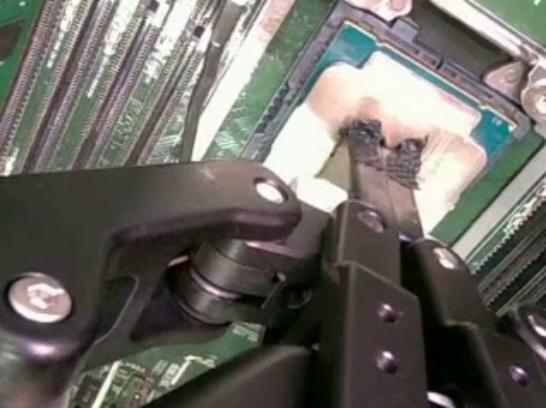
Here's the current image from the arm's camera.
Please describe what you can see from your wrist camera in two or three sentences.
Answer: A black mechanical gripper with silver screws reaches over a green circuit board. Its fingertips are over a shiny metal-topped chip with a blue-green edge. Rows of long, narrow slots run along the board at the upper left.
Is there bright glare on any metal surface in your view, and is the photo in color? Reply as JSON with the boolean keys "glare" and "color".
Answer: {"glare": true, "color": true}
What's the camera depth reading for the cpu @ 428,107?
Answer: About 0.144 m
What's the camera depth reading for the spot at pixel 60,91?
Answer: About 0.154 m
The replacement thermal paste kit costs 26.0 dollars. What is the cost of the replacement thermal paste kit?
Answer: 26.0 dollars
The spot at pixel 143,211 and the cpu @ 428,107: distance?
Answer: About 0.075 m
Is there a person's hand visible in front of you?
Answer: No, there is no person's hand in view.
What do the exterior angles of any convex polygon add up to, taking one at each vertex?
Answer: They add up to 360 degrees.
